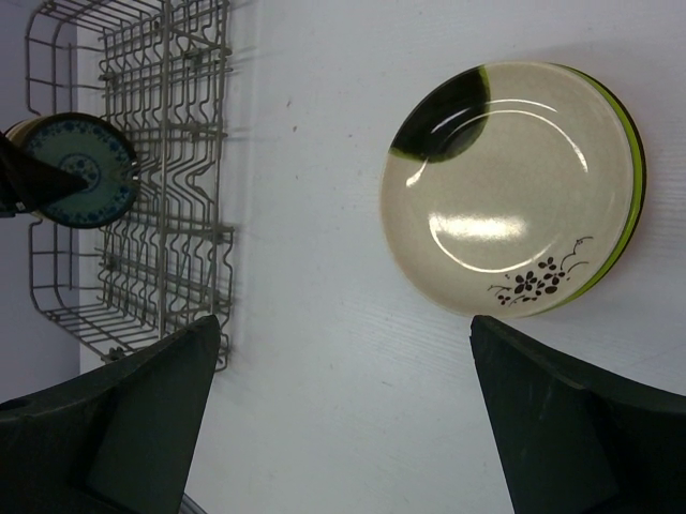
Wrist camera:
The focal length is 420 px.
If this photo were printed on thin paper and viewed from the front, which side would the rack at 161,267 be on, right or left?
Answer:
left
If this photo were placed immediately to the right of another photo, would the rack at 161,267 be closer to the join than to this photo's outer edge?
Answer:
yes
